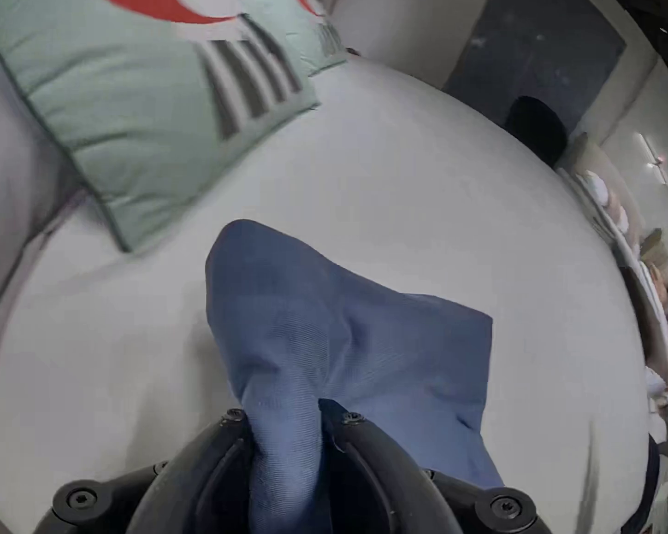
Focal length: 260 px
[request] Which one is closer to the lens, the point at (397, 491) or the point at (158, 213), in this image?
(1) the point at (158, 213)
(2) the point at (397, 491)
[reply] 2
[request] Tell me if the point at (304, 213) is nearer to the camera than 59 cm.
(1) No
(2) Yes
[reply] 2
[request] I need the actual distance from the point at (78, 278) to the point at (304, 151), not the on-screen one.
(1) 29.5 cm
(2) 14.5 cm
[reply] 1
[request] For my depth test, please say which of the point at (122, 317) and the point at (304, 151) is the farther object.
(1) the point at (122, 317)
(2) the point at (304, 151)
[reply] 2
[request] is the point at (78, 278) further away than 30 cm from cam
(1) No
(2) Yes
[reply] 1
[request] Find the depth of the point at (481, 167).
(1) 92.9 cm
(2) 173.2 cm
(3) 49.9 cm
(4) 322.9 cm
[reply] 3
